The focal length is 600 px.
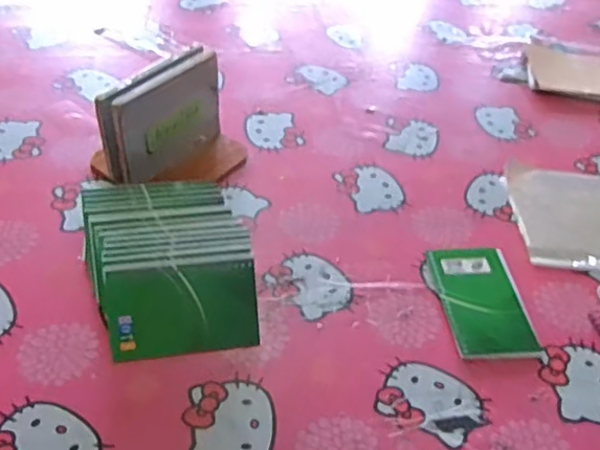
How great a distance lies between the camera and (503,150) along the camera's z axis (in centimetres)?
79.0

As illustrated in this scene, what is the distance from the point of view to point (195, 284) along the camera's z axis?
53.6 cm

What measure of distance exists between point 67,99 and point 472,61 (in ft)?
1.982

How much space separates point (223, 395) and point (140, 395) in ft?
0.228

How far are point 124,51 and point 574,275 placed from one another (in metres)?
0.687

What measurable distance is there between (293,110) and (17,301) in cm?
42.9

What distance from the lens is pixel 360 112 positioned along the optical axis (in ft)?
2.703

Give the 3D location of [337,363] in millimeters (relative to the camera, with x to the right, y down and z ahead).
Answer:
(34, 125, 544)

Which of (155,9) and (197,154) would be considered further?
(155,9)

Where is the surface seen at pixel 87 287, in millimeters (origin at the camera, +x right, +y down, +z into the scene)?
(-204, 60, 573)

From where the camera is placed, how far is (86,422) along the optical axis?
0.485m

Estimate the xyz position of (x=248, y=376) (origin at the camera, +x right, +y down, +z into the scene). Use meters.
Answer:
(-0.045, 0.133, 0.527)

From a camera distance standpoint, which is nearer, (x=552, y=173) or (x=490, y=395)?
(x=490, y=395)

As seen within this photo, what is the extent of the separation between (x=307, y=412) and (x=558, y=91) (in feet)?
2.125

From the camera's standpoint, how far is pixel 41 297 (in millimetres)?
561

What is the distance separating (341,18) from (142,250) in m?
0.643

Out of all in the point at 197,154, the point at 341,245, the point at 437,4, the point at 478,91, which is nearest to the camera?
the point at 341,245

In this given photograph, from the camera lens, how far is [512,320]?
59.1 centimetres

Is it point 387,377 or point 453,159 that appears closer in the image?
point 387,377

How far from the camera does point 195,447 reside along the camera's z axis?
479mm

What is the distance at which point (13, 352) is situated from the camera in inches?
20.55

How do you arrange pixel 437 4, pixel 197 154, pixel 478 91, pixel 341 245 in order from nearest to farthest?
pixel 341 245, pixel 197 154, pixel 478 91, pixel 437 4

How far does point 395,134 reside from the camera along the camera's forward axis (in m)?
0.795
